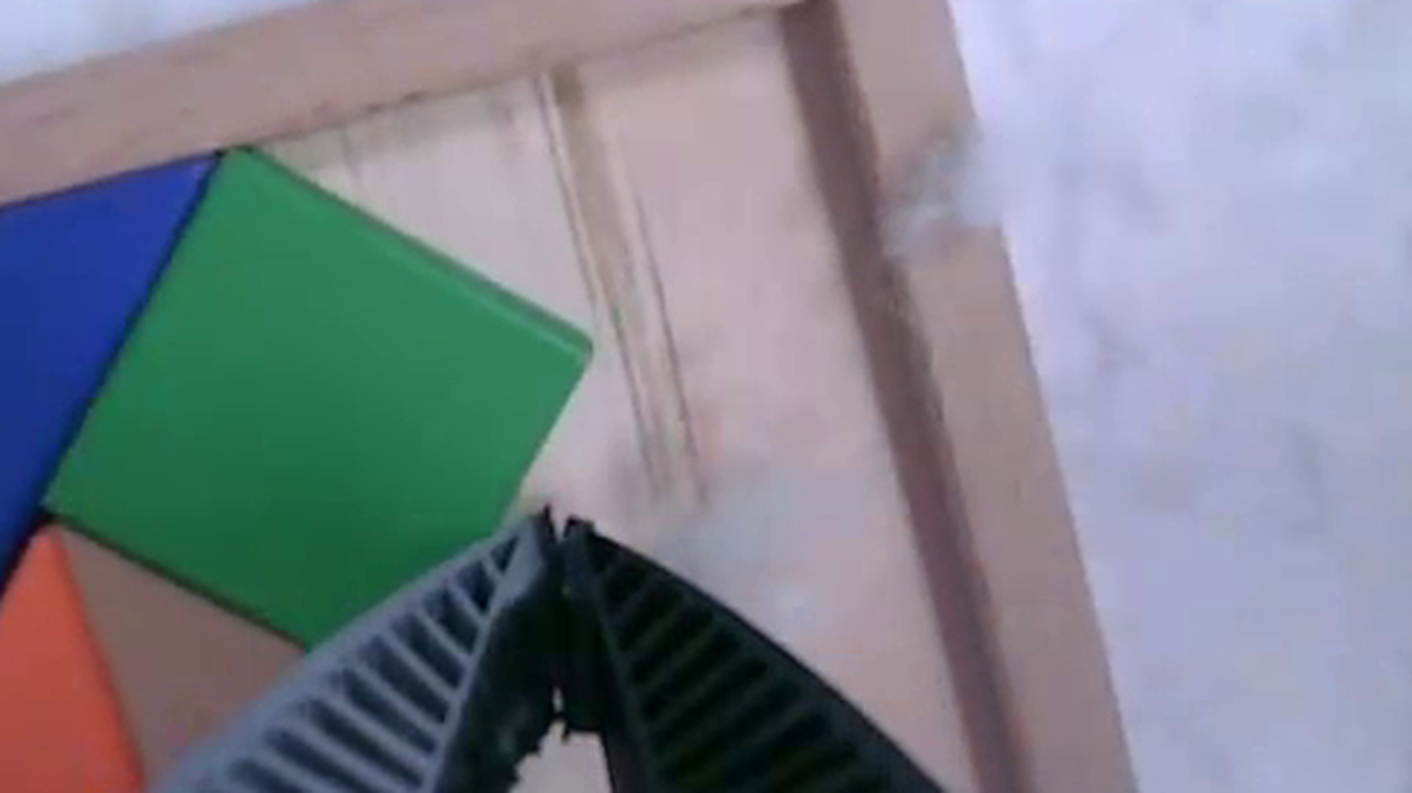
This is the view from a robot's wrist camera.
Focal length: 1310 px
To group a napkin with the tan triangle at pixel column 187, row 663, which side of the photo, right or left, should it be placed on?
left
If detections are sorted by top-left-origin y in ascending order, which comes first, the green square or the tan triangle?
the green square
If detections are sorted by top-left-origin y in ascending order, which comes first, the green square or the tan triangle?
the green square
